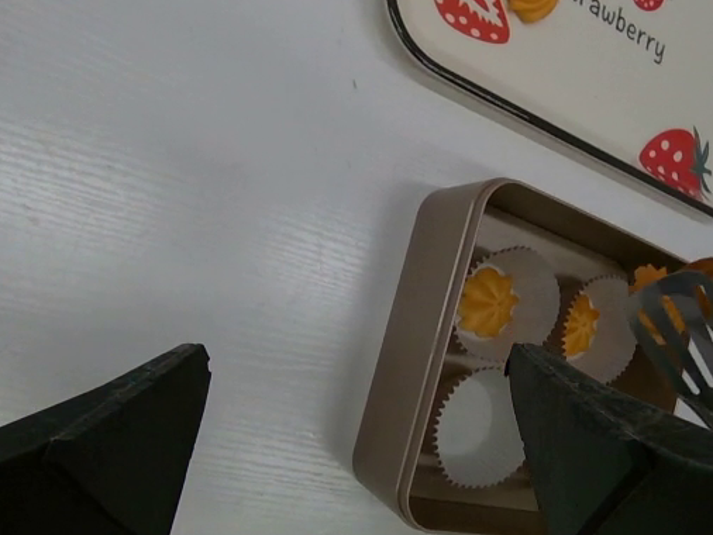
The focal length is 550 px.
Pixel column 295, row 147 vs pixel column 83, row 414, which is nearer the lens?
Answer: pixel column 83, row 414
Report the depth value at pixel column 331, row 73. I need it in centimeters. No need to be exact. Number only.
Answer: 30
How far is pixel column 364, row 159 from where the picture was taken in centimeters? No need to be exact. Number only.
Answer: 31
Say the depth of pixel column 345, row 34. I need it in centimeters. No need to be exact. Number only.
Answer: 30
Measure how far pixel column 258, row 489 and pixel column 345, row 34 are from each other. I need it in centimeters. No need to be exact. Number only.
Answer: 25
